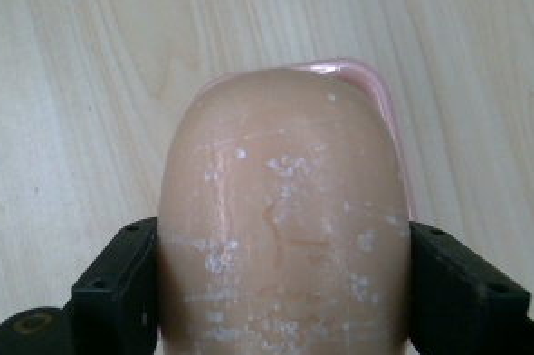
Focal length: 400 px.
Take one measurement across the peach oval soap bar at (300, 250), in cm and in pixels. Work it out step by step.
True size: about 4.9 cm
Endpoints: (160, 250), (408, 250)
Size in the image = 408 - 160 = 248 px
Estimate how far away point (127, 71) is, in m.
0.191
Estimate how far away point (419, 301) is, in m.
0.080
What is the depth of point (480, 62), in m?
0.202
